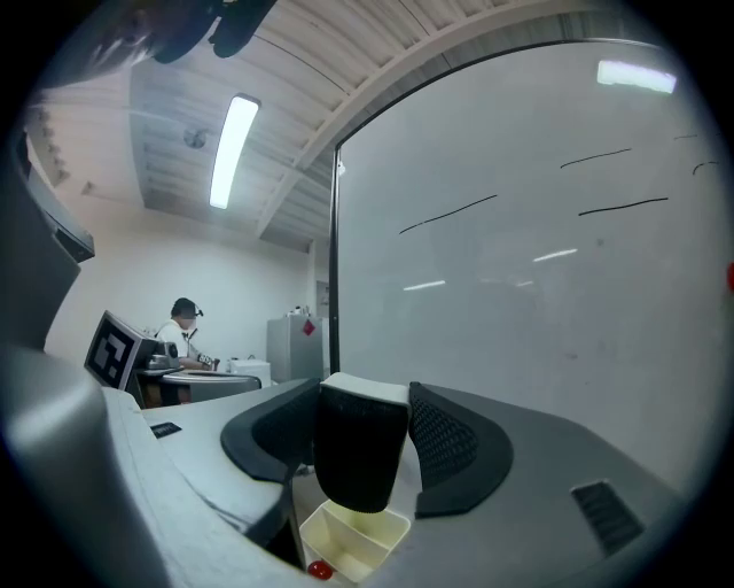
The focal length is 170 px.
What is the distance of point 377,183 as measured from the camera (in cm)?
27.1

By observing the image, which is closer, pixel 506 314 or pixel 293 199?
pixel 506 314

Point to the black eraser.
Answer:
(358, 448)

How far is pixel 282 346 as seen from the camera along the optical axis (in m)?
2.054

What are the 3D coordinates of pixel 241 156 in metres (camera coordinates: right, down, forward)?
(-1.362, -1.485, 1.347)

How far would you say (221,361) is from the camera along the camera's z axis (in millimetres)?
1891

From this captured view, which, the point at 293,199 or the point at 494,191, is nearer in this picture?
the point at 494,191

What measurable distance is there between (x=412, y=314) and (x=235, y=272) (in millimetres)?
2916

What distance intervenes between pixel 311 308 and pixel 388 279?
9.368 ft

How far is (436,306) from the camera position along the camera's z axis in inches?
7.02

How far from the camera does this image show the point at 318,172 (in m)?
1.767

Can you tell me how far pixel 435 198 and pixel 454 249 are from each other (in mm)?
78

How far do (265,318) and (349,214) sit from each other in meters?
2.688

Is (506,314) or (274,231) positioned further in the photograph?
(274,231)

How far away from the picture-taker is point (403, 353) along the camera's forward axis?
193 millimetres

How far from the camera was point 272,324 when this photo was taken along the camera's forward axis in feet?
7.419

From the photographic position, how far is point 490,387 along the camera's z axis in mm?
129

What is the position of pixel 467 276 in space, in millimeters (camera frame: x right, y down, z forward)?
(102, -18, 162)
